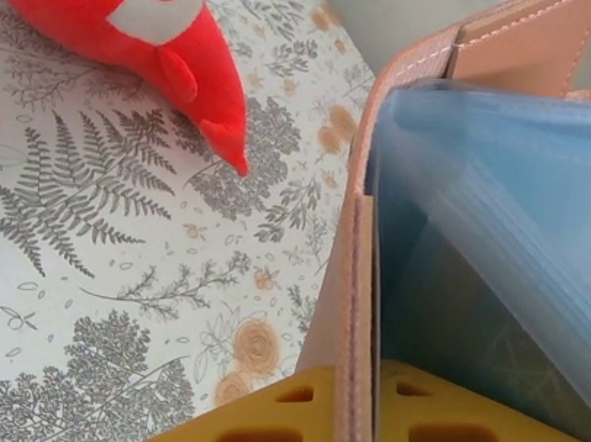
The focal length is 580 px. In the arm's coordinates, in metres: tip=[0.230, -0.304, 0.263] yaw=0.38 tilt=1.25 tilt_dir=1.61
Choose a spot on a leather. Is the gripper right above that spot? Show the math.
Leather: pixel (520, 47)
Spot straight below the gripper: (355, 392)
Gap right in the picture ≈ 0.010 m
Gap up in the picture ≈ 0.062 m
Picture right, in the arm's axes = (cos(yaw), sin(yaw)) = (cos(0.38), sin(0.38)) = (0.929, 0.371)
Picture up, in the arm's axes = (-sin(yaw), cos(yaw)) = (-0.371, 0.929)
Move = gap right × picture right + gap up × picture up = 0.010 × (0.929, 0.371) + 0.062 × (-0.371, 0.929) = (-0.014, 0.061) m
New position = tip + move = (0.230, -0.304) + (-0.014, 0.061) = (0.216, -0.243) m
Length of the move = √((-0.014)² + 0.061²) = 0.063 m
Lined up (within 0.02 m)? 0.063 ≥ 0.02, so no
